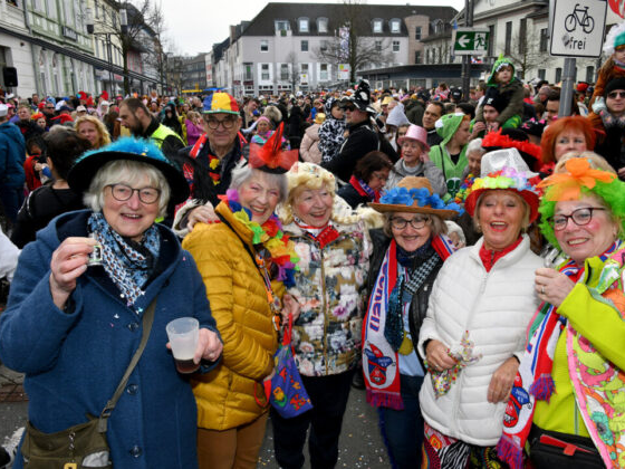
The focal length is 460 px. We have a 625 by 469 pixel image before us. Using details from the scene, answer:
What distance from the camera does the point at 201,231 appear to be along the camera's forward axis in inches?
92.8

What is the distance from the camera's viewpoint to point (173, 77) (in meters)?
46.2

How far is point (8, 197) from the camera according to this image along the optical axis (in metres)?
7.56

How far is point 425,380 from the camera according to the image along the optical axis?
251 centimetres

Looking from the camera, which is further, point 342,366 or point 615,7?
point 615,7

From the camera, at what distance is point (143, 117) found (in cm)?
580

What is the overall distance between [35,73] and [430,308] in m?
26.8

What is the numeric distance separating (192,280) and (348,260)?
110cm

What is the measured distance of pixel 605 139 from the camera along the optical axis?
469cm

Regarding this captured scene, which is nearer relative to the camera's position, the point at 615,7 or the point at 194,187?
the point at 194,187

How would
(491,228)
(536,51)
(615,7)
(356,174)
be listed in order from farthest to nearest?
(536,51)
(615,7)
(356,174)
(491,228)

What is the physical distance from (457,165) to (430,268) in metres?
2.81

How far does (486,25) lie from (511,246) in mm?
41723

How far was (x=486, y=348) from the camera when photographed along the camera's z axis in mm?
2246

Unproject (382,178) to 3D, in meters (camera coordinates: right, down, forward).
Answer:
(0.69, -0.55, 4.56)

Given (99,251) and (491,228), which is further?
(491,228)

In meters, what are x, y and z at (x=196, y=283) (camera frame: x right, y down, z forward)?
(-0.51, 0.22, 2.08)

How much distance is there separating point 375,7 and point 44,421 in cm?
7711

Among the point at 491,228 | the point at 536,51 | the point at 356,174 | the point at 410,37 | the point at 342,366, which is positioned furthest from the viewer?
the point at 410,37

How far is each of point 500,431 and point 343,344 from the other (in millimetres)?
987

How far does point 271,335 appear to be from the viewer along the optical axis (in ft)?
8.23

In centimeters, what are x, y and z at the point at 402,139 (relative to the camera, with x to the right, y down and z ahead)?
(91, -97, 471)

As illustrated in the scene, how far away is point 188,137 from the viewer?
1058 centimetres
